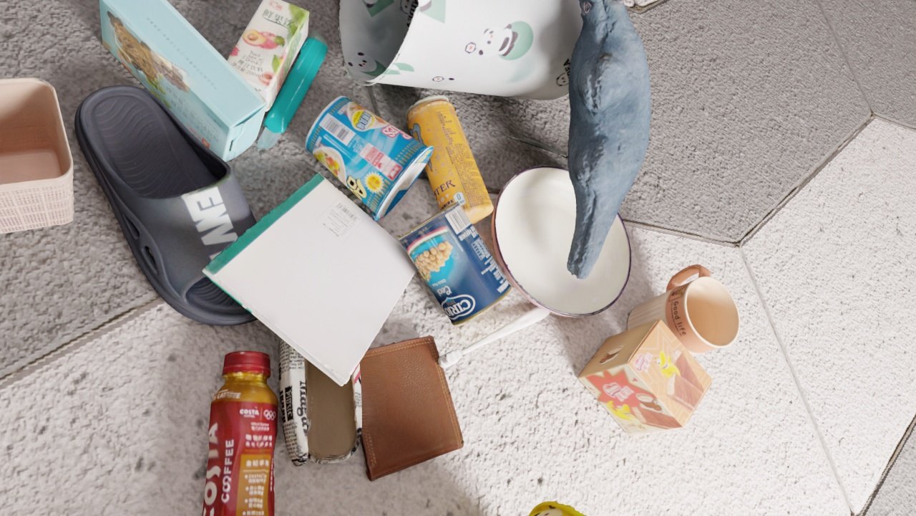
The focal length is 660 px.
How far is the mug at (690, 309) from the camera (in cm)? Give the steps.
Endpoints: (627, 329), (703, 266)
Real span ≈ 11.9 cm
Apparent span = √((703 - 627)² + (329 - 266)²) = 99 px
Distance from the camera = focal length · real span / apparent span = 660 · 11.9 / 99 = 79.3 cm
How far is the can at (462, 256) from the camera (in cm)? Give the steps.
Endpoints: (426, 220), (483, 311)
Real span ≈ 11.4 cm
Apparent span = √((483 - 426)² + (311 - 220)²) = 107 px
Distance from the camera = focal length · real span / apparent span = 660 · 11.4 / 107 = 70.3 cm
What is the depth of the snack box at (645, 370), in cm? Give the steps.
Endpoints: (607, 338), (684, 424)
Real span ≈ 13.1 cm
Apparent span = √((684 - 607)² + (424 - 338)²) = 115 px
Distance from the camera = focal length · real span / apparent span = 660 · 13.1 / 115 = 75.2 cm
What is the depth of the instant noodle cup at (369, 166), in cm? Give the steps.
Endpoints: (317, 117), (410, 187)
Real span ≈ 12.3 cm
Apparent span = √((410 - 317)² + (187 - 117)²) = 116 px
Distance from the camera = focal length · real span / apparent span = 660 · 12.3 / 116 = 70.0 cm
